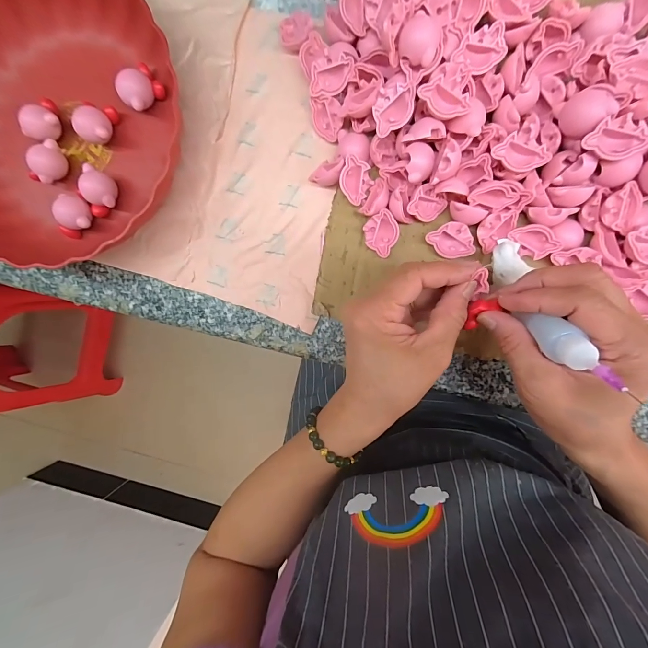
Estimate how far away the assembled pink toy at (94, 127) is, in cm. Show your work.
Edges: (71, 124), (112, 124)
True size ≈ 3.7 cm
Size in the image = 112 − 71 = 41 px
Focal length ≈ 330 px
Distance from the camera = focal length × true size ÷ size in the image = 330 × 3.7 ÷ 41 = 29.8 cm
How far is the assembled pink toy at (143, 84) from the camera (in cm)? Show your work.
Edges: (121, 69), (152, 105)
True size ≈ 4.2 cm
Size in the image = √((152 − 121)² + (105 − 69)²) = 48 px
Distance from the camera = focal length × true size ÷ size in the image = 330 × 4.2 ÷ 48 = 28.9 cm
